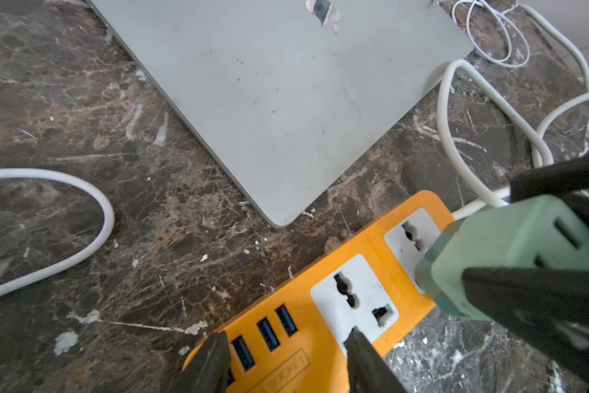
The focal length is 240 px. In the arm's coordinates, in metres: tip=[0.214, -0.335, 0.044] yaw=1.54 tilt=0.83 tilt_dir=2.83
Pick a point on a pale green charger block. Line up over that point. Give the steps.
Pale green charger block: pixel (530, 234)
Spot straight below the gripper: (278, 341)
Offset right in the image ≈ 0.069 m
Offset up in the image ≈ 0.035 m
Image right, in the arm's axes = (cos(yaw), sin(yaw)) = (cos(1.54), sin(1.54)) = (0.031, 1.000)
Image up, in the arm's axes = (-sin(yaw), cos(yaw)) = (-1.000, 0.031)
Move = offset right · image right + offset up · image up = 0.069 · (0.031, 1.000) + 0.035 · (-1.000, 0.031) = (-0.033, 0.070) m
Goal = tip + move = (0.214, -0.335) + (-0.033, 0.070) = (0.181, -0.265) m
Length of the move = √((-0.033)² + 0.070²) = 0.077 m
Lined up already (within 0.02 m)? 0.077 ≥ 0.02, so no
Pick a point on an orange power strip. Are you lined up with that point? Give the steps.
Orange power strip: pixel (293, 381)
Spot straight below the gripper: (278, 341)
Offset right in the image ≈ 0.006 m
Offset up in the image ≈ -0.014 m
Image right, in the arm's axes = (cos(yaw), sin(yaw)) = (cos(1.54), sin(1.54)) = (0.031, 1.000)
Image up, in the arm's axes = (-sin(yaw), cos(yaw)) = (-1.000, 0.031)
Move = offset right · image right + offset up · image up = 0.006 · (0.031, 1.000) + (-0.014) · (-1.000, 0.031) = (0.014, 0.006) m
Goal = tip + move = (0.214, -0.335) + (0.014, 0.006) = (0.228, -0.329) m
Length of the move = √(0.014² + 0.006²) = 0.015 m
Lined up (within 0.02 m)? 0.015 < 0.02, so yes
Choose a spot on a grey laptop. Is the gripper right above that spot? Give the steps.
Grey laptop: pixel (288, 95)
Spot straight below the gripper: (278, 341)
Offset right in the image ≈ 0.012 m
Offset up in the image ≈ 0.141 m
Image right, in the arm's axes = (cos(yaw), sin(yaw)) = (cos(1.54), sin(1.54)) = (0.031, 1.000)
Image up, in the arm's axes = (-sin(yaw), cos(yaw)) = (-1.000, 0.031)
Move = offset right · image right + offset up · image up = 0.012 · (0.031, 1.000) + 0.141 · (-1.000, 0.031) = (-0.141, 0.016) m
Goal = tip + move = (0.214, -0.335) + (-0.141, 0.016) = (0.073, -0.319) m
Length of the move = √((-0.141)² + 0.016²) = 0.142 m
Lined up (within 0.02 m)? 0.142 ≥ 0.02, so no
